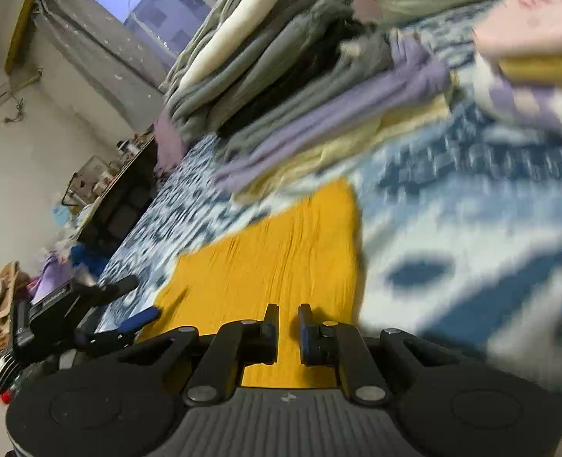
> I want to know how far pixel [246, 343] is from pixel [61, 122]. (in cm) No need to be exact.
Roughly 268 cm.
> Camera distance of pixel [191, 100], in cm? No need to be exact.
Pixel [191, 100] sits about 27 cm away.
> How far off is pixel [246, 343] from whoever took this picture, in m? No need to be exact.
The camera is 0.09 m from pixel [246, 343].
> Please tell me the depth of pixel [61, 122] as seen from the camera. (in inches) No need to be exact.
The depth is 70 in.
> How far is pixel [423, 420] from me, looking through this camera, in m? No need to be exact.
Roughly 0.04 m.
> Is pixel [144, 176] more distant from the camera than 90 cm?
yes
